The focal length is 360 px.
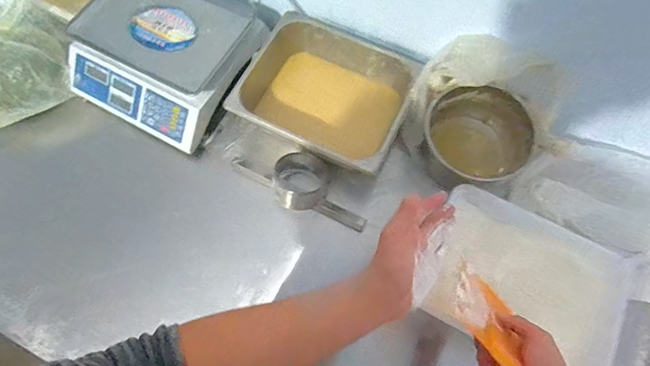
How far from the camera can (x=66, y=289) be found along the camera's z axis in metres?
0.703

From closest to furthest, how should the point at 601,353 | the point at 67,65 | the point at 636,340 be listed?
the point at 601,353
the point at 636,340
the point at 67,65

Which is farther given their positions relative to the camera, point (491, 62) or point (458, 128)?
point (458, 128)

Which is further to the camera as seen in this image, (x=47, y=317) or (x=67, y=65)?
(x=67, y=65)

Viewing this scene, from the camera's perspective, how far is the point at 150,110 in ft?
2.443

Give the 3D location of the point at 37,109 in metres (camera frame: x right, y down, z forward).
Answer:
(-0.625, -0.159, 0.782)

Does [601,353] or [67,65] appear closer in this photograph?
[601,353]

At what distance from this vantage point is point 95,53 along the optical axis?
29.97 inches

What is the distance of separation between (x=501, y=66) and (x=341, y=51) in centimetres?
31.7

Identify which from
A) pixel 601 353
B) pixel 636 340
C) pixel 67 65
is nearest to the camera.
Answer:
pixel 601 353

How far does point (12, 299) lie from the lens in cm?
69.0

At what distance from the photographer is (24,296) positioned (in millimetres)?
695

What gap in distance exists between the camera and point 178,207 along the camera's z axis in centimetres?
74.7

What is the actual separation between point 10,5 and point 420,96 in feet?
2.802

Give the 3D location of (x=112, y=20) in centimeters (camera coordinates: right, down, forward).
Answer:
(-43.9, -33.6, 74.6)

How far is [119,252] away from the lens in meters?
0.736

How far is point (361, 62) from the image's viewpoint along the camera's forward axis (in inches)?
30.01

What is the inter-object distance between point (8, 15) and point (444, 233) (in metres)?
0.927

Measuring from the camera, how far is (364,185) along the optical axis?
0.747 meters

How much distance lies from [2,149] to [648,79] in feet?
4.372

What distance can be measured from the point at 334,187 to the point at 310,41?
1.060ft

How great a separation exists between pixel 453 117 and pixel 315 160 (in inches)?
12.22

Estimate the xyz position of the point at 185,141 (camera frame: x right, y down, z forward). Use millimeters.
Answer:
(-285, -84, 735)
